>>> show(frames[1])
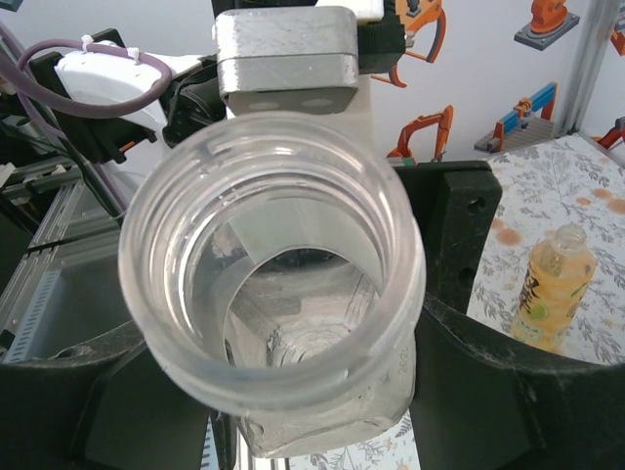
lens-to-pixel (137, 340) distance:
3.2 in
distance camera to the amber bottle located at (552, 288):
16.3 in
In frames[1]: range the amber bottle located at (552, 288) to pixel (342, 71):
16.1 in
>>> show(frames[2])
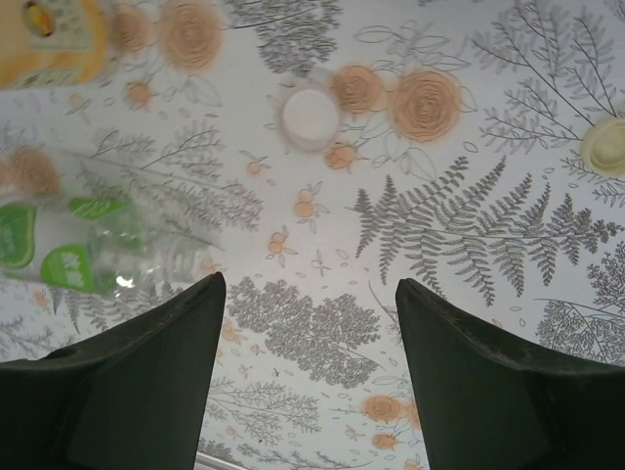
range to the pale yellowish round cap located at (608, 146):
8.3 in
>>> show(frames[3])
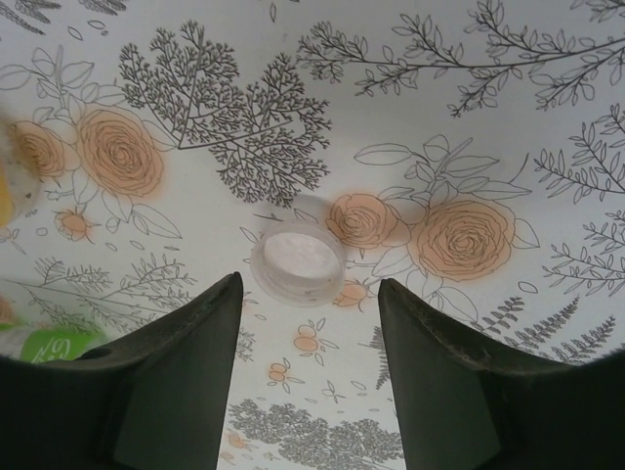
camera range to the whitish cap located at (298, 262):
6.9 in
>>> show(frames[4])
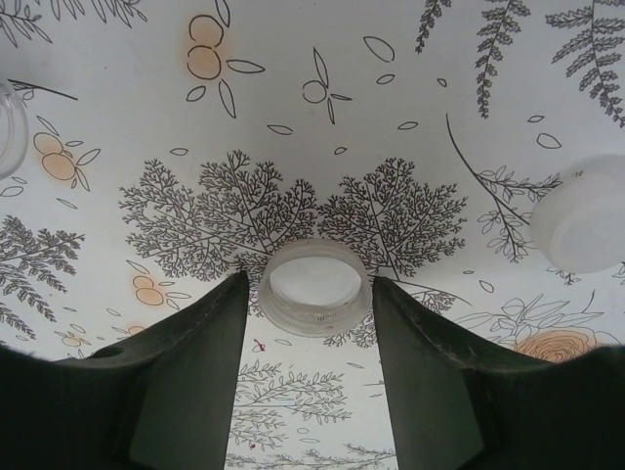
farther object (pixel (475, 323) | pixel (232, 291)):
pixel (475, 323)
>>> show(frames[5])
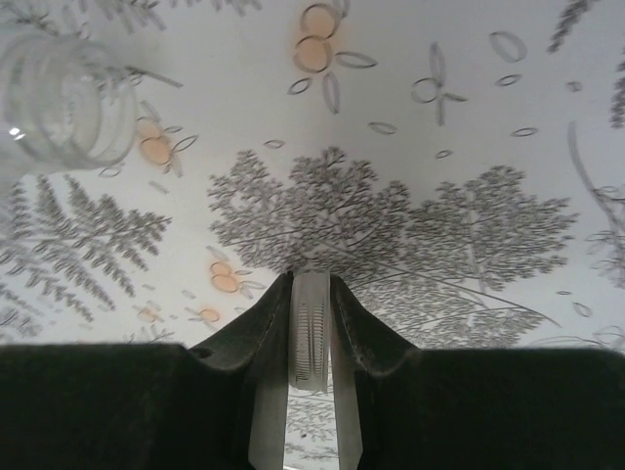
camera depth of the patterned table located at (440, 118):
4.2 in
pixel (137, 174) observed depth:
5.3 in
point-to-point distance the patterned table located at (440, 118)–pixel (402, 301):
2.9 in
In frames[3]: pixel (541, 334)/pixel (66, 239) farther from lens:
pixel (66, 239)
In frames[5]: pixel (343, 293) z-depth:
4.7 in
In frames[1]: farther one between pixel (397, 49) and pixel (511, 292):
pixel (511, 292)
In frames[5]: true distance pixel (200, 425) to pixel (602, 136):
4.6 in
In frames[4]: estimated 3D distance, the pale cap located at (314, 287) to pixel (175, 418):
3.3 in
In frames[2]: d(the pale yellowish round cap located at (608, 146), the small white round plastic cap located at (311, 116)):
6.6 in
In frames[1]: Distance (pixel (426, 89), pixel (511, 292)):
17.0 in
